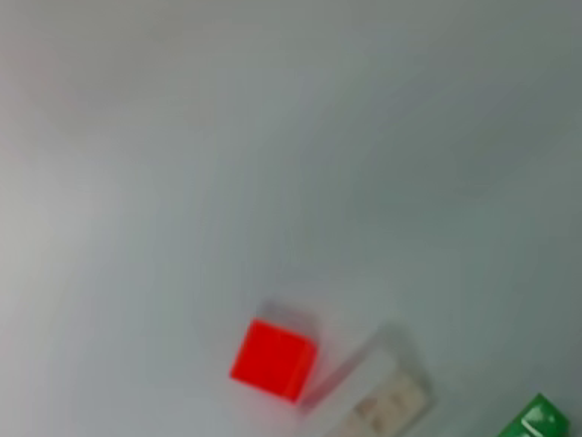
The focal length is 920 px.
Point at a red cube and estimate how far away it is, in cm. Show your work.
Location: (275, 361)
Edge pixels: (241, 346), (308, 373)
Size in the image = √((308 - 241)² + (373 - 346)²) = 72 px
Physical size ≈ 1.8 cm
Distance from the camera = focal length × physical size / size in the image = 920 × 1.8 / 72 = 23.0 cm
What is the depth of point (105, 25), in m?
0.260
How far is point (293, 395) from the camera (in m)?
0.220
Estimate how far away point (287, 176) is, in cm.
24.0
